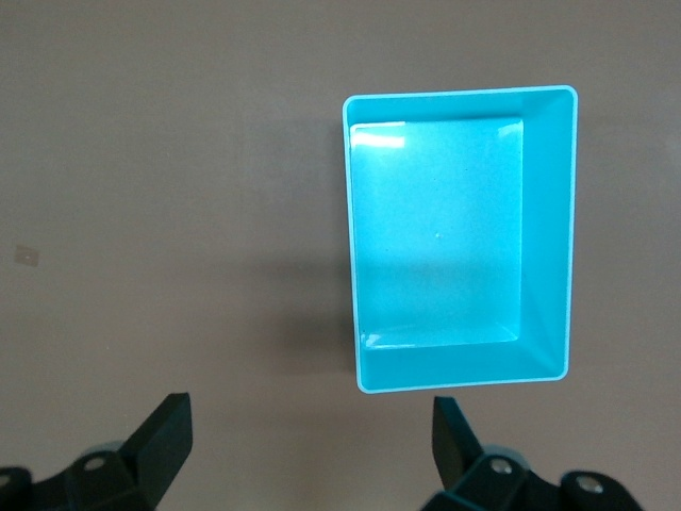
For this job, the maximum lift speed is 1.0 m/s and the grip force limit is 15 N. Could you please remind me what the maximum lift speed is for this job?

The maximum lift speed for this job is 1.0 m/s.

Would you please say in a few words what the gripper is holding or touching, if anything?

Nothing; the gripper is empty.

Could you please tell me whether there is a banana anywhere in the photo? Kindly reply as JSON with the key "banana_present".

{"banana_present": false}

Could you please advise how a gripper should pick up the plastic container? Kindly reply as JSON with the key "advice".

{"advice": "Pinch one wall gently near the rim, with a finger on each side, and lift slowly so that it stays level."}

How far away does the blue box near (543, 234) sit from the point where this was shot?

19.4 inches

